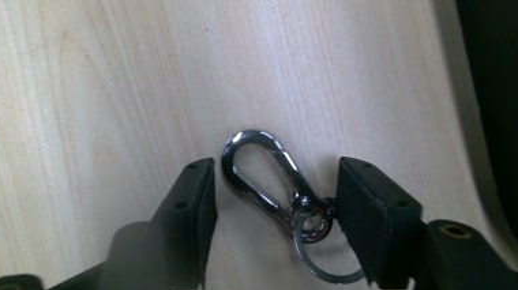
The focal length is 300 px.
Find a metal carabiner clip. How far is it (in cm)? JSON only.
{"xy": [306, 204], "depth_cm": 10.9}
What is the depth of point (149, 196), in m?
0.111
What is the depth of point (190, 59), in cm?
10.8
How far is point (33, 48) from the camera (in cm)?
10.7
